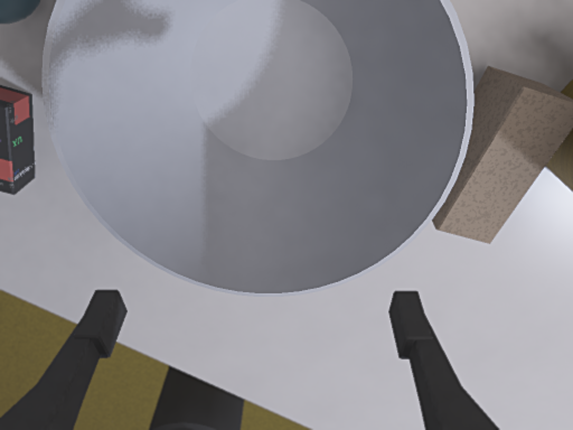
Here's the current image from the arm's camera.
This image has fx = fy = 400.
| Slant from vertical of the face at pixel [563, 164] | 2 degrees |
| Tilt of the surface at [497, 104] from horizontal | 90 degrees |
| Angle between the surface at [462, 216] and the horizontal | 0 degrees |
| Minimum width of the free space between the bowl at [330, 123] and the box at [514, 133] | 3.9 centimetres |
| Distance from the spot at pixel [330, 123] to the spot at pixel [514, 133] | 8.9 centimetres |
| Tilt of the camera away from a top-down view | 33 degrees |
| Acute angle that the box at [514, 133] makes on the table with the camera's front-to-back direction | 13 degrees |
